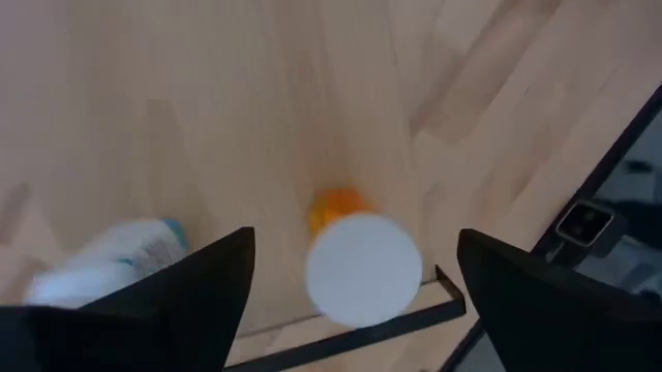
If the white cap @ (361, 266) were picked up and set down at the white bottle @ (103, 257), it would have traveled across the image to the left.
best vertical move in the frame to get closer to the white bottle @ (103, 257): down
